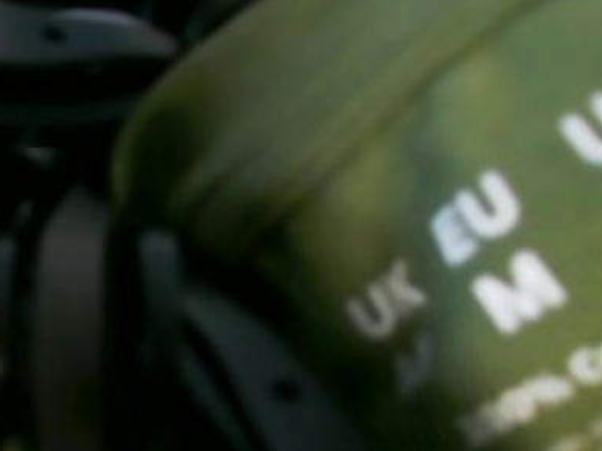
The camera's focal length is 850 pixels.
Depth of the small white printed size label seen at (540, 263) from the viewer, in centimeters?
10.4 cm

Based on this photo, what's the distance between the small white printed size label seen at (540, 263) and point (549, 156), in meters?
0.012 m

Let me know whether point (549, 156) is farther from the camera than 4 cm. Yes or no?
Yes

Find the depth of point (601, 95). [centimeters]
10.8 cm

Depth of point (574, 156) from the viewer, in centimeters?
10.6 cm

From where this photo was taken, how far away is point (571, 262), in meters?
0.104 m

